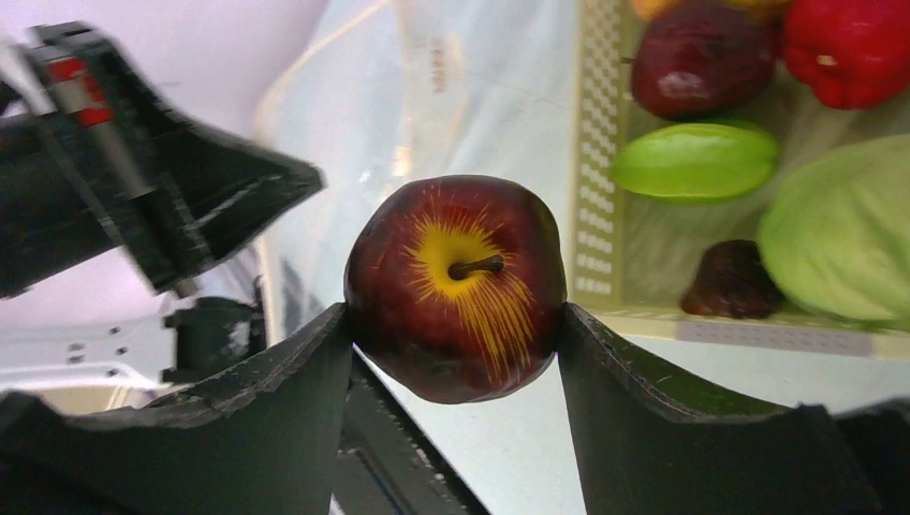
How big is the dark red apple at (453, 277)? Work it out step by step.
True size ≈ 6.6 cm
Edges: (441, 177), (469, 401)
Apparent size = √((469 − 441)² + (401 − 177)²) = 226 px
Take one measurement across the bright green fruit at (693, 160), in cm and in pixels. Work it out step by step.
True size ≈ 4.8 cm
Edges: (690, 124), (698, 201)
Apparent size = √((698 − 690)² + (201 − 124)²) = 77 px
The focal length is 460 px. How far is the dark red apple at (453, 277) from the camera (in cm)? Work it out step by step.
Depth = focal length × true size / apparent size = 460 × 6.6 / 226 = 13.4 cm
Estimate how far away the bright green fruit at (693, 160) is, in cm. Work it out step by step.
Depth = focal length × true size / apparent size = 460 × 4.8 / 77 = 28.7 cm
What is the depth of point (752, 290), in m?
0.261
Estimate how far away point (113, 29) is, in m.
0.508
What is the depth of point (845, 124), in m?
0.281
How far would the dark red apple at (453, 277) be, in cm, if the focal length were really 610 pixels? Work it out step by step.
Depth = focal length × true size / apparent size = 610 × 6.6 / 226 = 17.8 cm
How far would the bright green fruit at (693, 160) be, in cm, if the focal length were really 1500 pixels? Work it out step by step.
Depth = focal length × true size / apparent size = 1500 × 4.8 / 77 = 93.5 cm
